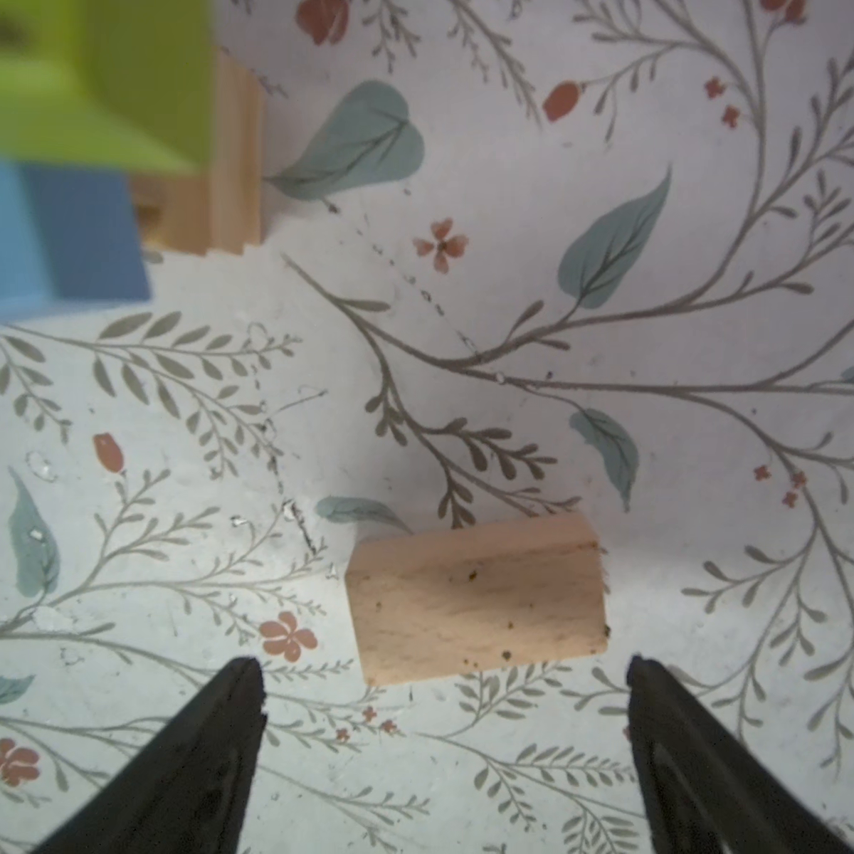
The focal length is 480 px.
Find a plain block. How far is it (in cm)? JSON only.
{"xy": [477, 598], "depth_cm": 11.0}
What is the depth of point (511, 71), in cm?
10.1
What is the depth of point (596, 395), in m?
0.12
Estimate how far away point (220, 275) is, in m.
0.11
